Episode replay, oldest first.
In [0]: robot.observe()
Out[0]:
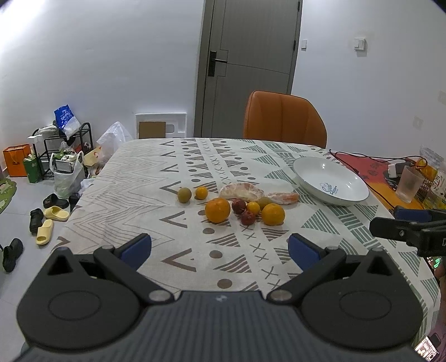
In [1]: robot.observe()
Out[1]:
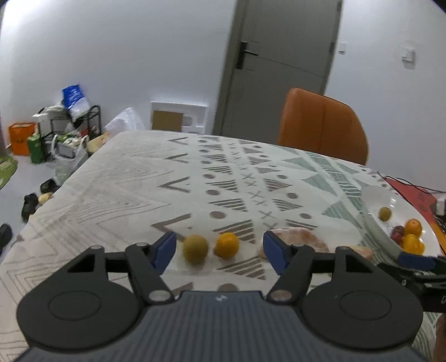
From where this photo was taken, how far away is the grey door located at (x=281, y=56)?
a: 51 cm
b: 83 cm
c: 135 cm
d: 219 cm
c
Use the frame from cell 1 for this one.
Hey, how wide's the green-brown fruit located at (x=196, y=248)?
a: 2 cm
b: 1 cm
a
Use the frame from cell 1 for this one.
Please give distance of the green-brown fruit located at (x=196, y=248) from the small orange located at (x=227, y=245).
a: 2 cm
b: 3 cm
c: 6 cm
b
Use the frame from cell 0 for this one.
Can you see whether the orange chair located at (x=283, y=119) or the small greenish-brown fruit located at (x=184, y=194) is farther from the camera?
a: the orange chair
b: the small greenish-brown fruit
a
